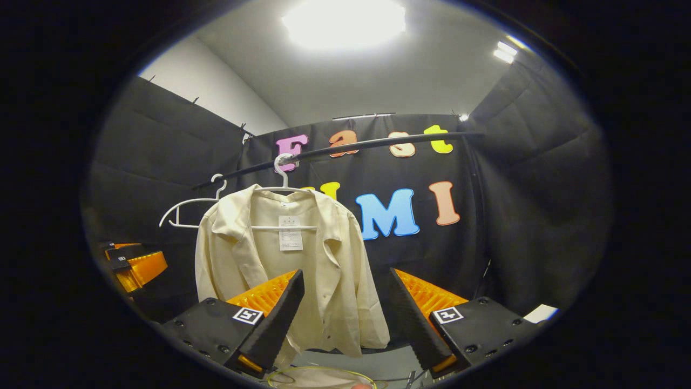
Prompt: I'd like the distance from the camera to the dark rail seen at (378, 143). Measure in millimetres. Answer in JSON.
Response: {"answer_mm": 325}

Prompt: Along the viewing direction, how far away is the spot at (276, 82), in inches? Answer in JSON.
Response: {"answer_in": 60.2}

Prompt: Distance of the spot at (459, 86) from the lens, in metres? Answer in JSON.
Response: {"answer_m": 1.470}

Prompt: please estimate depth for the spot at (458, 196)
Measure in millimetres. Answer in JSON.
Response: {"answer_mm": 847}

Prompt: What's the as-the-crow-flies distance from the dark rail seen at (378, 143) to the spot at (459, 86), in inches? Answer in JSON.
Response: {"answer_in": 97.5}

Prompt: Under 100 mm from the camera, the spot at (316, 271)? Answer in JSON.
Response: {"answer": false}

